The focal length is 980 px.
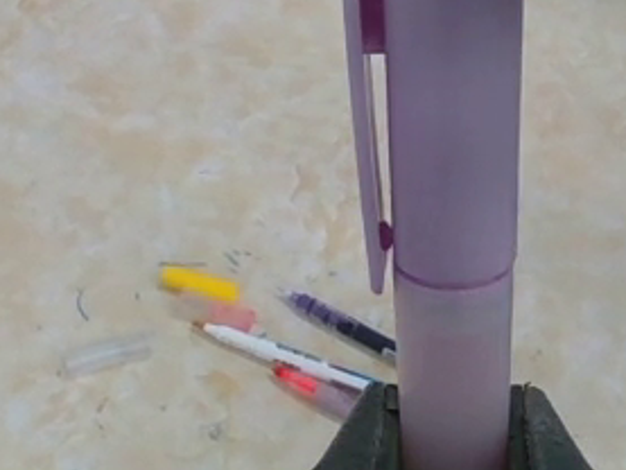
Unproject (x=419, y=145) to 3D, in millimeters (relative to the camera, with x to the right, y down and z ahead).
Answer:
(11, -9, 101)

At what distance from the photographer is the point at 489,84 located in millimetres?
97

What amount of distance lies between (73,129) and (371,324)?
214mm

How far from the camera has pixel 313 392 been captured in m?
0.478

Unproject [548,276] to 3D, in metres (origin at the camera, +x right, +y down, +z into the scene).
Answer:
(0.132, 0.023, 0.532)

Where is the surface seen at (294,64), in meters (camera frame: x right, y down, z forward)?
(-0.009, -0.108, 0.635)

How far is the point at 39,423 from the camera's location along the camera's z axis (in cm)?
47.5

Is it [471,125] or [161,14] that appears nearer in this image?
[471,125]

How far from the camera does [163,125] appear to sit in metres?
0.599

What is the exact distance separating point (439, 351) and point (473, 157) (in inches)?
0.94

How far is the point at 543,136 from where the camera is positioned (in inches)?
23.64

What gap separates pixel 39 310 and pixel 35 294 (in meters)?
0.010

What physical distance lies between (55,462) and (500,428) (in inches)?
14.98

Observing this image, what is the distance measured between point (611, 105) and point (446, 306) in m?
0.551

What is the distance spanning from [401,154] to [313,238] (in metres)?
0.443

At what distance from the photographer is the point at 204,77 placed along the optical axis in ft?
2.048

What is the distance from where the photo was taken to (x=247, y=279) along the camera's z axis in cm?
52.9

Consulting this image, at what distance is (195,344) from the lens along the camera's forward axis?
0.503m

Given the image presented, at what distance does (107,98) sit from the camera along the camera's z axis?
61.0 centimetres
